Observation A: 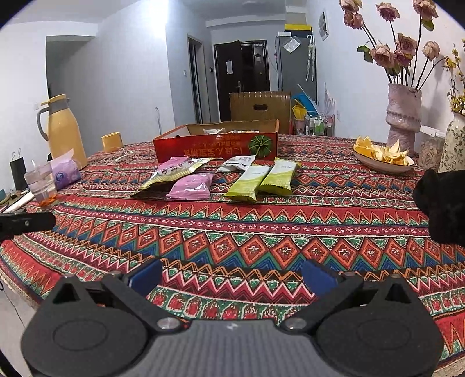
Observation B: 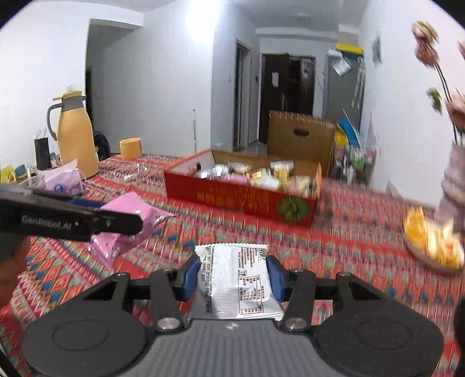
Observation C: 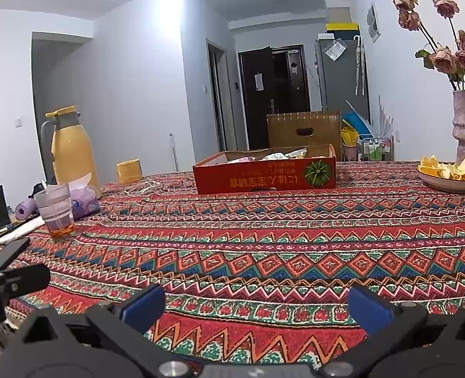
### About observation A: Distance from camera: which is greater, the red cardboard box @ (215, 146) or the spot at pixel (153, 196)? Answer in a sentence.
The red cardboard box @ (215, 146) lies farther out.

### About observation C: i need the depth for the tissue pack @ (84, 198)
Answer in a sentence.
It's about 66.1 cm away.

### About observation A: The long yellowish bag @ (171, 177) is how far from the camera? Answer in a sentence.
The camera is 39.6 cm from the long yellowish bag @ (171, 177).

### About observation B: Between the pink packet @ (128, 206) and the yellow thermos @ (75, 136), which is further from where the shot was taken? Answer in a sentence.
That's the yellow thermos.

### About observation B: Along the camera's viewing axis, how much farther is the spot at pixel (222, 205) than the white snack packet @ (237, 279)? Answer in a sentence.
It's 31.7 cm deeper.

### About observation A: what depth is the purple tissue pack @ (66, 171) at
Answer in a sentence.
It's 50.7 cm away.

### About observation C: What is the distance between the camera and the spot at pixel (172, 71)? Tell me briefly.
Looks like 301.1 cm.

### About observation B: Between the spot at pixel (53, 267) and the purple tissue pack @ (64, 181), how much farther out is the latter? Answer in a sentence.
The gap is 19.8 cm.

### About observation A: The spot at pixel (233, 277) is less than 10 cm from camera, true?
No.

